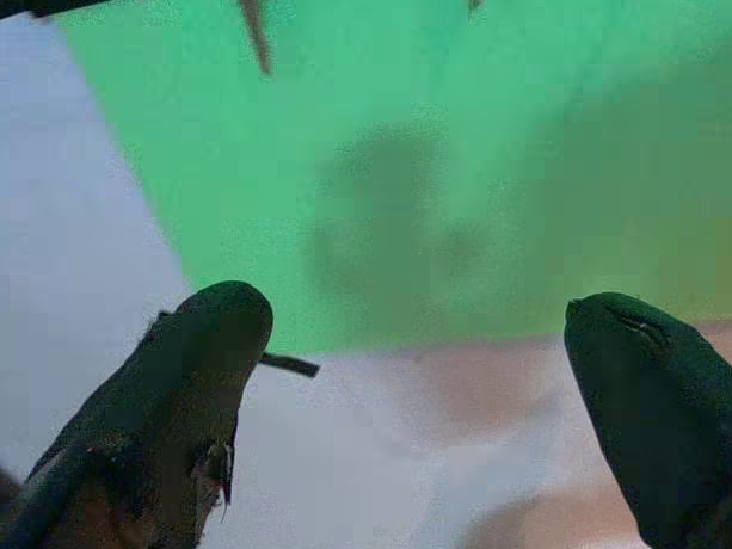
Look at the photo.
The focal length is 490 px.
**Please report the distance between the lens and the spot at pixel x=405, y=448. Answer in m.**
Somewhere near 0.449 m.

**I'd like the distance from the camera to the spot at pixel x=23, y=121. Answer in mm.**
Maybe 258 mm.

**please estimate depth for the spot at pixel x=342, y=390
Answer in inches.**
Roughly 15.6 in.

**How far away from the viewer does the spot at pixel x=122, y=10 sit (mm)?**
It's 219 mm away.

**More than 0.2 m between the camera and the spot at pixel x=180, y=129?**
Yes.

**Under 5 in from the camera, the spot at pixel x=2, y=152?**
No.

